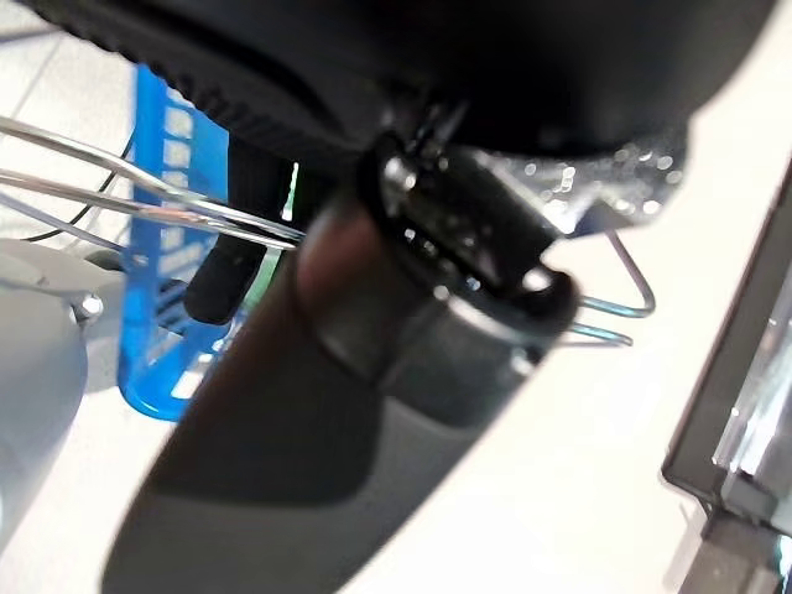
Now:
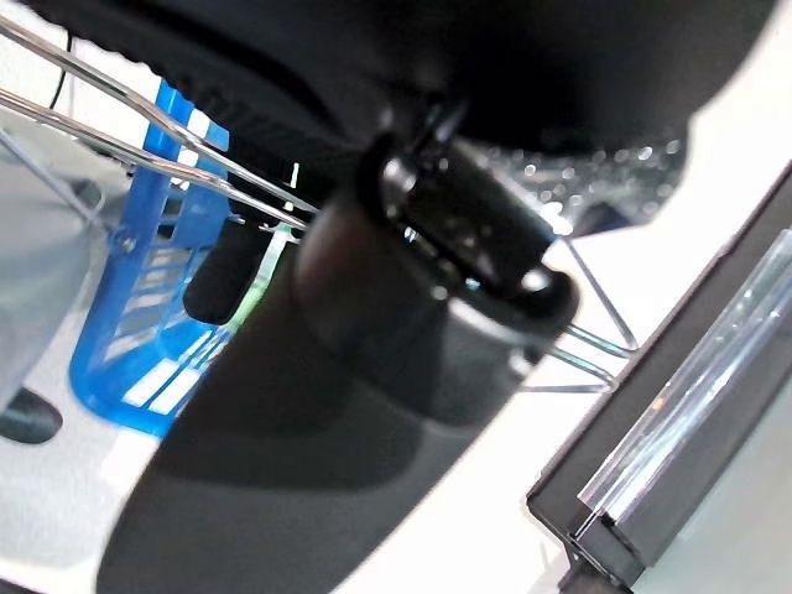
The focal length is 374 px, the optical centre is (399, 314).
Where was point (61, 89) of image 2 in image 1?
hidden
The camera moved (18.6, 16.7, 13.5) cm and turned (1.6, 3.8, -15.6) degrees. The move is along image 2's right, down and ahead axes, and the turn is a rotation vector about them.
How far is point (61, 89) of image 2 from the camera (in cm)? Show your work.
Match in image 1: hidden, so can't triangulate
Depth ≈ 39.2 cm
